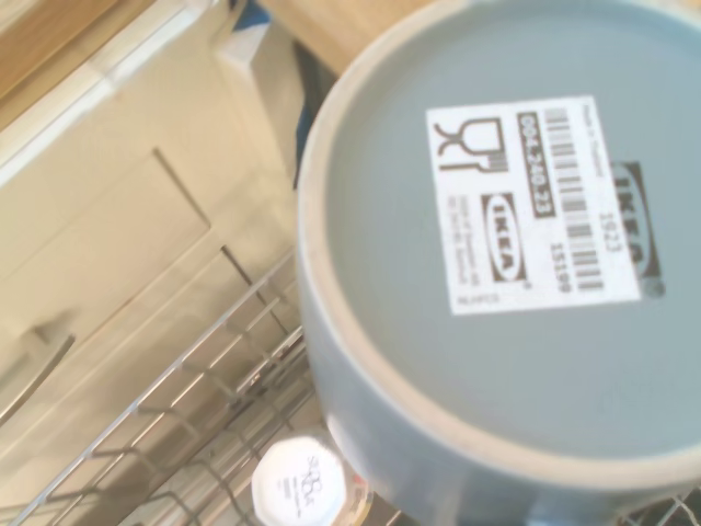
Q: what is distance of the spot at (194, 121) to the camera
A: 14.0 inches
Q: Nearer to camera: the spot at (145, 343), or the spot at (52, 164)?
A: the spot at (52, 164)
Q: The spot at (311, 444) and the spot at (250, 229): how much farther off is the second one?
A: 4.4 inches
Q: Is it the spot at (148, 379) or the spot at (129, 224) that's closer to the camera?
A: the spot at (129, 224)
